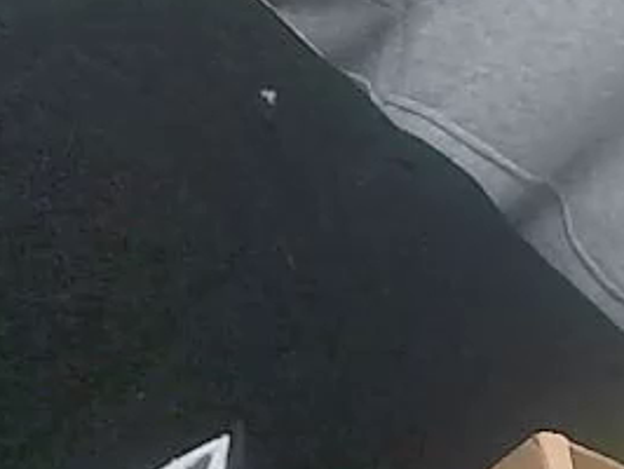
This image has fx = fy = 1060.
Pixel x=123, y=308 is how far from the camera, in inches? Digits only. 12.0
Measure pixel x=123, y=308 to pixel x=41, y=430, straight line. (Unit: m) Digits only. 0.053
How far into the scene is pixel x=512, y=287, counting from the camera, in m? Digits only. 0.443
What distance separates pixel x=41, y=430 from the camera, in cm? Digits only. 25.9
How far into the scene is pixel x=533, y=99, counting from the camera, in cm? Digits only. 64.9
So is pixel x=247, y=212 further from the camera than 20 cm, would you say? yes
